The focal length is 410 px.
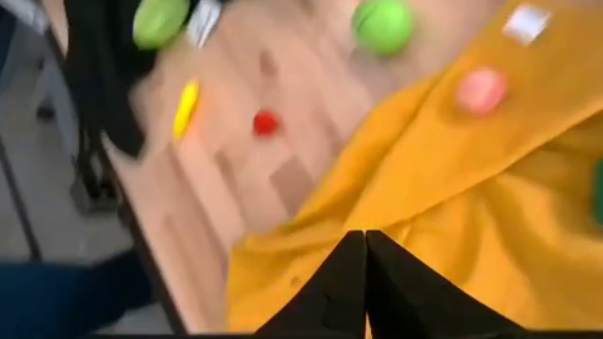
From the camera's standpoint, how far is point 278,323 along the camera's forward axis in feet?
0.205

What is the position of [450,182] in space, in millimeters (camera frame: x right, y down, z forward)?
(119, 11, 322)

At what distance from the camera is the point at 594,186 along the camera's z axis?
271 mm

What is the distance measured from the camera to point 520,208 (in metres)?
0.300

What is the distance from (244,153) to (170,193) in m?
0.114

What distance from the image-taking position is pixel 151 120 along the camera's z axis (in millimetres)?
518

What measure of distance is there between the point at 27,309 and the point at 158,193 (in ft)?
1.089

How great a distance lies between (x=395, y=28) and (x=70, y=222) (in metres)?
1.960

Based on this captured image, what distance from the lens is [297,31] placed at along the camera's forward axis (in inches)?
16.71

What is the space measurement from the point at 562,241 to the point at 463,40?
7.08 inches

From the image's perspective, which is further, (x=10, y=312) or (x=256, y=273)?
(x=10, y=312)

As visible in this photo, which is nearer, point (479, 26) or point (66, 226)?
point (479, 26)

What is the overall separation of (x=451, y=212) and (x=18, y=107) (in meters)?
2.438

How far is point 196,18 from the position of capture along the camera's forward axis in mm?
491

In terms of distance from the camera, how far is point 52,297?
0.684 m

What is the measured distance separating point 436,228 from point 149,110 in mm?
370

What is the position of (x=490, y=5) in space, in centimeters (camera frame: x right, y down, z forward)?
(15.7, -13.6, 33.5)

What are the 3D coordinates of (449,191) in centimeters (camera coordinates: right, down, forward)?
(11.8, 1.8, 32.2)

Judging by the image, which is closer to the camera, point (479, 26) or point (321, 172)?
point (479, 26)

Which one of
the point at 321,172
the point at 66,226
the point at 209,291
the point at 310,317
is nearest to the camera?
the point at 310,317

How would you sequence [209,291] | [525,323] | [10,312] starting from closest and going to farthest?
[525,323] → [209,291] → [10,312]

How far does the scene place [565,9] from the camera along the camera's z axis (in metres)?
0.288

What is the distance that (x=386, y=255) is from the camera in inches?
3.42
